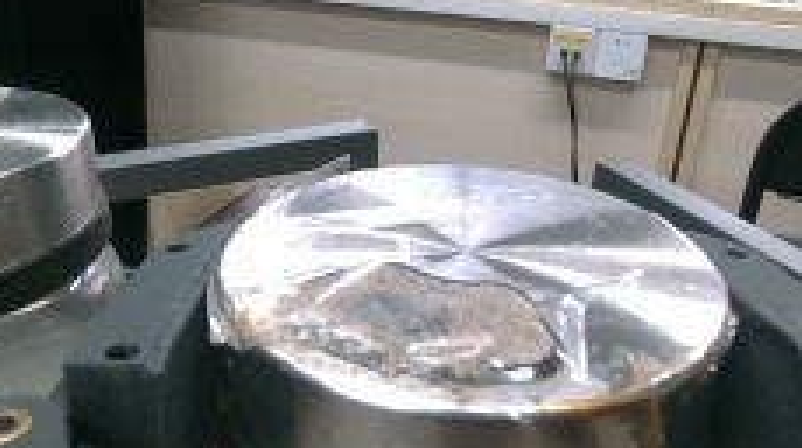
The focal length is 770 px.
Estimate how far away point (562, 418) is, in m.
0.066
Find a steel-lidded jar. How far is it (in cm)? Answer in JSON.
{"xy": [471, 316], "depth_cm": 7.8}
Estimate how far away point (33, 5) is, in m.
1.370
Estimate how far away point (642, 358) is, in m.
0.073
